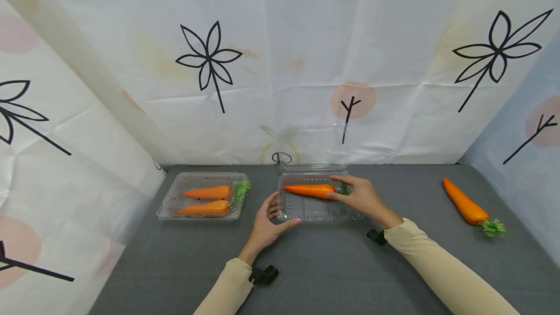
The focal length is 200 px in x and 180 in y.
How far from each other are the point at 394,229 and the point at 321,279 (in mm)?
204

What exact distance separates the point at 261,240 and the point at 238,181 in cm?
18.8

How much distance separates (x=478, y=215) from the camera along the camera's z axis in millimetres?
500

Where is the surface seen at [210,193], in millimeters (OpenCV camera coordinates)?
(-206, 119, 596)

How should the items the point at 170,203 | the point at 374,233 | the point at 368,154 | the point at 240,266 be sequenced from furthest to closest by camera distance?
the point at 368,154 > the point at 170,203 > the point at 374,233 > the point at 240,266

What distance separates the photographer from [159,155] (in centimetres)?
71.2

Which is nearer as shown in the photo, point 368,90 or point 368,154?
point 368,90

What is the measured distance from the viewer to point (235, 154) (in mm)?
688

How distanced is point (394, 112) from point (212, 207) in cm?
56.4

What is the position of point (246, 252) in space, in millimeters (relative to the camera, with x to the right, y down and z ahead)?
(-74, 225, 435)

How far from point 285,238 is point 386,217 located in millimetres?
244

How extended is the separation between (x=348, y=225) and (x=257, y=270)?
0.840 ft

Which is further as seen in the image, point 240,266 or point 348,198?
point 348,198

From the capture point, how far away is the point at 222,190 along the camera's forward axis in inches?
23.37

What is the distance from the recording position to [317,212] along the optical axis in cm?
56.2

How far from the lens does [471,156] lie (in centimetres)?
65.2

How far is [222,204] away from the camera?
1.846 feet

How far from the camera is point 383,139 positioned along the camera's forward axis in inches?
23.74

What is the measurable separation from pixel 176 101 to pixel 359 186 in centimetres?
48.6

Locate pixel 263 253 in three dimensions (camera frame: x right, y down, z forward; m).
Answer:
(-0.043, 0.262, 0.500)

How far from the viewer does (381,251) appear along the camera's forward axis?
47.6cm

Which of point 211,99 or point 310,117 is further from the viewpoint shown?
point 310,117

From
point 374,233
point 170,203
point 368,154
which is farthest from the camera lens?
point 368,154
